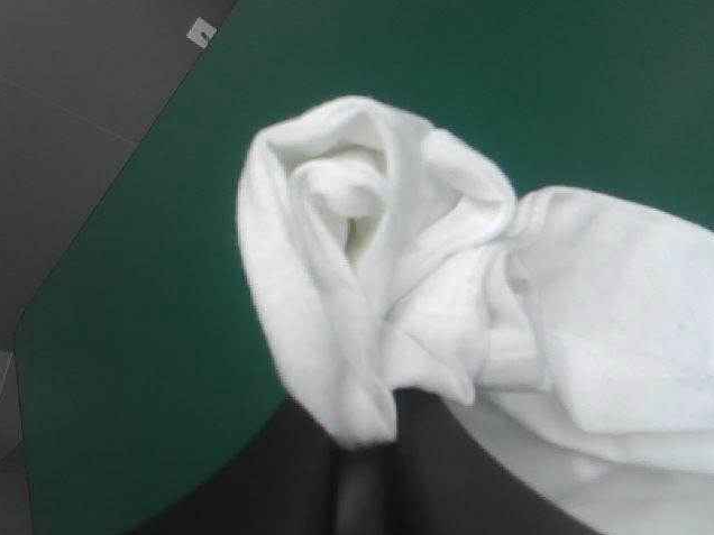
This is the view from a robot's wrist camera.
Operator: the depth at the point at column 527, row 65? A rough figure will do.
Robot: 12 inches
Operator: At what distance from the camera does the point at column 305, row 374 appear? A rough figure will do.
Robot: 4 inches
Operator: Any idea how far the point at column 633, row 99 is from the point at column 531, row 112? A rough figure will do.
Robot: 2 inches
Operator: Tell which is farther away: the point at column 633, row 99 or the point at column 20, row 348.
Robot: the point at column 20, row 348
